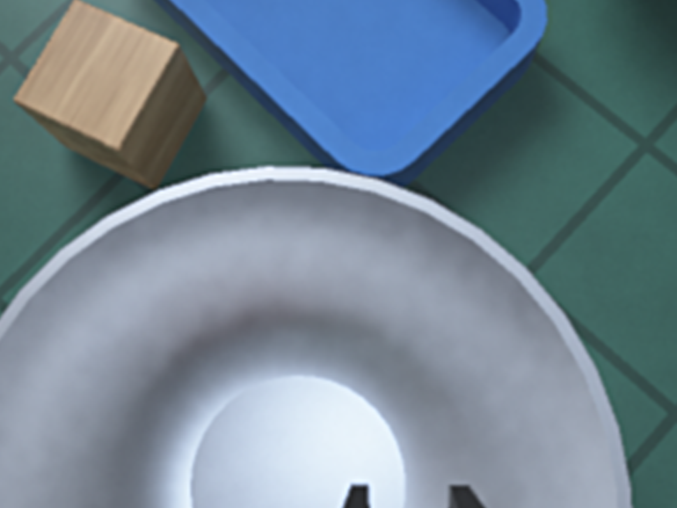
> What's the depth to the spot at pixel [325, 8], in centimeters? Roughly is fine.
25 cm.
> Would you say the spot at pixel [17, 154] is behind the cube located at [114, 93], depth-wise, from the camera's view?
Yes.
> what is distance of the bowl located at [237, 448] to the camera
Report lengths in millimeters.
213 mm.
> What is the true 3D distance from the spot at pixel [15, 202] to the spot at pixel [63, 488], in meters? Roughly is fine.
0.10 m.
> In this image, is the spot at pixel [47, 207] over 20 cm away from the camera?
Yes.
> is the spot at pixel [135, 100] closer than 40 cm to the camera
Yes.
